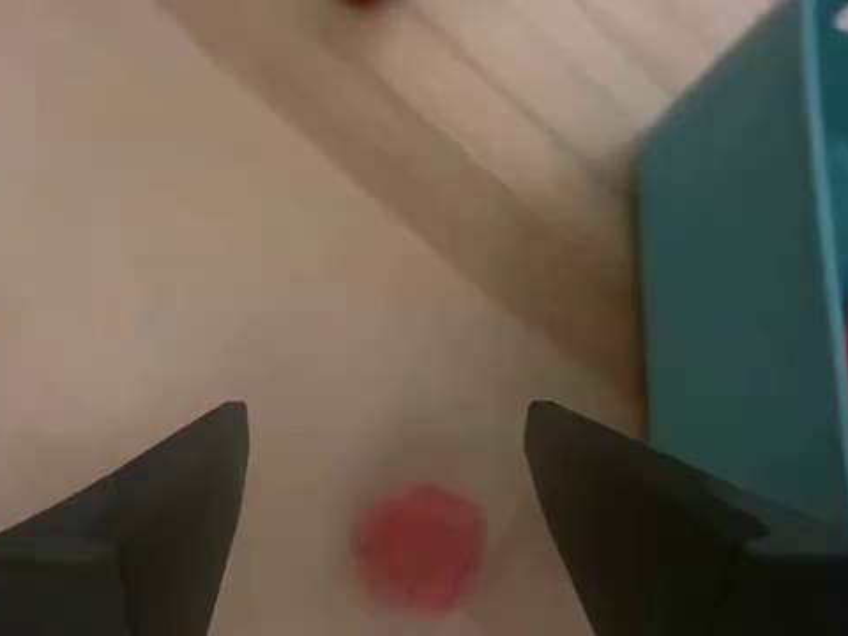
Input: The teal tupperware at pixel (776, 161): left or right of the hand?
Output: Right
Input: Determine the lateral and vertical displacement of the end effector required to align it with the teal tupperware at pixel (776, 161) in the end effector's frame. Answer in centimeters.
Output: 7.2 centimeters to the right, 4.6 centimeters up
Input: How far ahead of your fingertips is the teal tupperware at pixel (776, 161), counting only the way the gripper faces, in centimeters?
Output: 1.6 centimeters
